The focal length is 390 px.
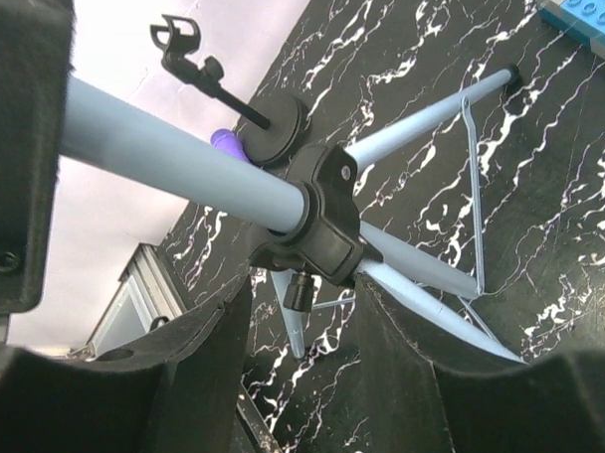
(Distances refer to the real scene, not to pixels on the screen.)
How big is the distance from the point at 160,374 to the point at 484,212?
36.2cm

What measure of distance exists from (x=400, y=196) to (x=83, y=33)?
0.470m

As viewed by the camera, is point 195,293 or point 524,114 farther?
point 195,293

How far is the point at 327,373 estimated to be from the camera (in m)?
0.427

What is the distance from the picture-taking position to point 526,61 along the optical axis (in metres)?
0.375

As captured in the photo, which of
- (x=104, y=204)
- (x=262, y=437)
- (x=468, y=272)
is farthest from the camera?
(x=104, y=204)

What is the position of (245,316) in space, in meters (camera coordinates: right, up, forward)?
(-0.020, -0.032, 0.139)

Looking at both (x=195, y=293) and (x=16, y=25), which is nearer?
(x=16, y=25)

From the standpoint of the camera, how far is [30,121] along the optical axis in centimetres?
7.6

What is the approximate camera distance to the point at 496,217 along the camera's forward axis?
1.171 feet

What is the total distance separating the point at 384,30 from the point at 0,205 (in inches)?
20.26

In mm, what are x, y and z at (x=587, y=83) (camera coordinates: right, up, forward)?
(249, 125, 336)

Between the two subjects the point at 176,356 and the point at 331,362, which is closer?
the point at 176,356

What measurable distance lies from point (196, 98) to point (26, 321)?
1.681 feet

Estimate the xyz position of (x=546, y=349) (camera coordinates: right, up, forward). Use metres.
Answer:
(0.195, -0.098, 0.305)

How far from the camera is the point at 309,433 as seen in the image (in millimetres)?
423

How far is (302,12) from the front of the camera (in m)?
0.621

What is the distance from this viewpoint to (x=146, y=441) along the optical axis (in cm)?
6.0

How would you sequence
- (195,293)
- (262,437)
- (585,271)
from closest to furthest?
(585,271) → (262,437) → (195,293)

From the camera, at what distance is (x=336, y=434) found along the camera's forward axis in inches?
15.85

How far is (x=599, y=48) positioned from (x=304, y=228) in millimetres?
342

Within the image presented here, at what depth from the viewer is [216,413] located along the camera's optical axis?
0.312ft

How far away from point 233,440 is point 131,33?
22.52 inches
